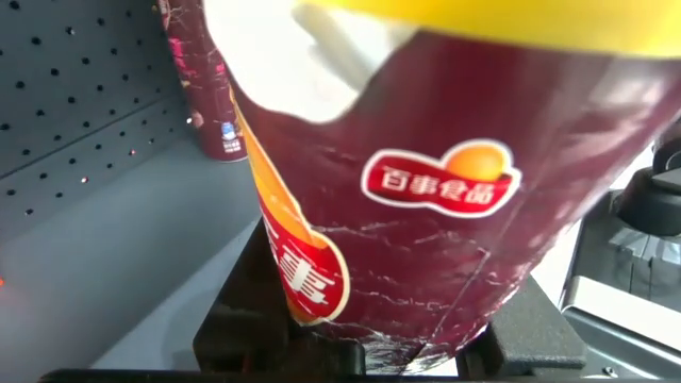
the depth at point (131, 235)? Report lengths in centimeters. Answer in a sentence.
That's 30.3 cm.
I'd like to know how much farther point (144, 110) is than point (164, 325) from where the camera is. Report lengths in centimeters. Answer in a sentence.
The gap is 9.3 cm.
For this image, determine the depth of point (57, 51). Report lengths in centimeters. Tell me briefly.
About 26.6 cm from the camera.
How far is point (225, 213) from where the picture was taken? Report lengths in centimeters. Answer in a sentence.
It's 32.7 cm away.
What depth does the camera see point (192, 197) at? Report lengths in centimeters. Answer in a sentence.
I'd say 33.8 cm.
